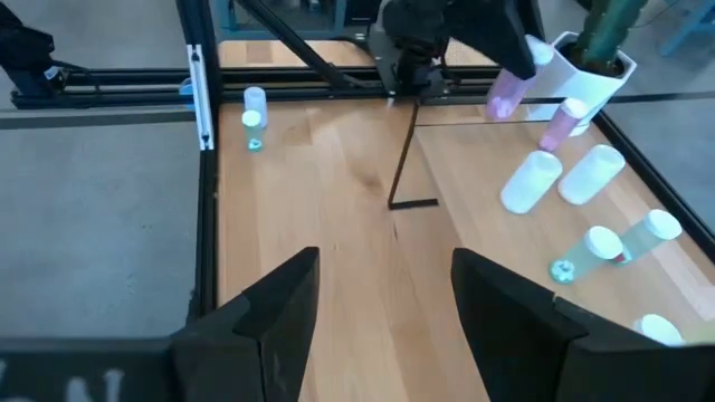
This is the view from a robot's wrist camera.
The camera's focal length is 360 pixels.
Without any mirroring error, which side of the gripper does the white cap at pixel x=601, y=240 show up on in the camera image, left or right? Answer in JSON.

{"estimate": "right"}

Which half of the frame is the worse place to drop a tool that must not touch the pink white-capped bottle at pixel x=507, y=91, right or left? Answer in JSON.

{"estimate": "right"}

